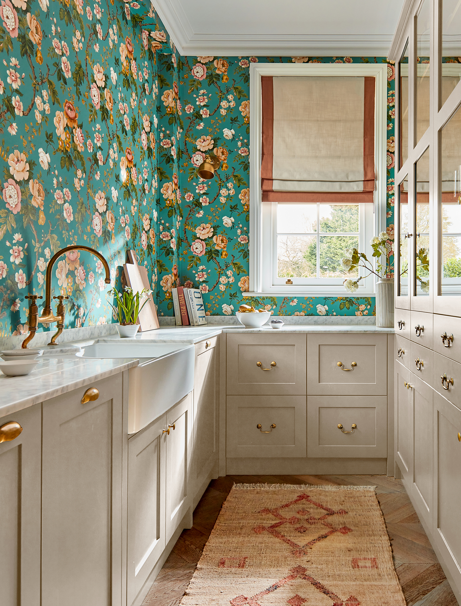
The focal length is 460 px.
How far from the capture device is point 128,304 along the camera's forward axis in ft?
7.37

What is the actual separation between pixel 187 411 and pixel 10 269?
92 centimetres

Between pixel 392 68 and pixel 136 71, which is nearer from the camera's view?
pixel 136 71

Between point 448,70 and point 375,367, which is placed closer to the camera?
point 448,70

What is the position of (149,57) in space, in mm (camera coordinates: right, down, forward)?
(-513, -1562, 2918)

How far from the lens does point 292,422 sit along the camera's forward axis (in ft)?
8.64

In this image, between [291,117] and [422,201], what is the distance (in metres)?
1.56

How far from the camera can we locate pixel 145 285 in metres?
2.73

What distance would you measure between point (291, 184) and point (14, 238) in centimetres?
214

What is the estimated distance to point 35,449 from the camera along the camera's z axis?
2.65 ft

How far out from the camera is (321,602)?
151cm

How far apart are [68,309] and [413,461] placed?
1646mm

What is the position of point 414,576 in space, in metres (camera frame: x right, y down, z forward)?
(0.67, 0.99, 1.66)

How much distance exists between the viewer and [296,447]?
8.59 feet

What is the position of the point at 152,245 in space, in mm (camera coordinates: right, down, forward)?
(-503, -369, 2947)

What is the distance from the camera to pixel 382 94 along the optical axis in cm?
312

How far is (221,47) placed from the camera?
10.2 feet

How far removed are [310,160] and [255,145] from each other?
397mm

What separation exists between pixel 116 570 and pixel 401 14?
2.53m

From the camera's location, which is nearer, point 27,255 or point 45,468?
point 45,468

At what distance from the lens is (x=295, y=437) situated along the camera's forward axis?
2.62m

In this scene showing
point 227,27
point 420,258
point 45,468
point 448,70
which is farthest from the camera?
point 227,27

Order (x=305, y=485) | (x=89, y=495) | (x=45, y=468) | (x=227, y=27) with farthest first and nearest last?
(x=227, y=27) → (x=305, y=485) → (x=89, y=495) → (x=45, y=468)
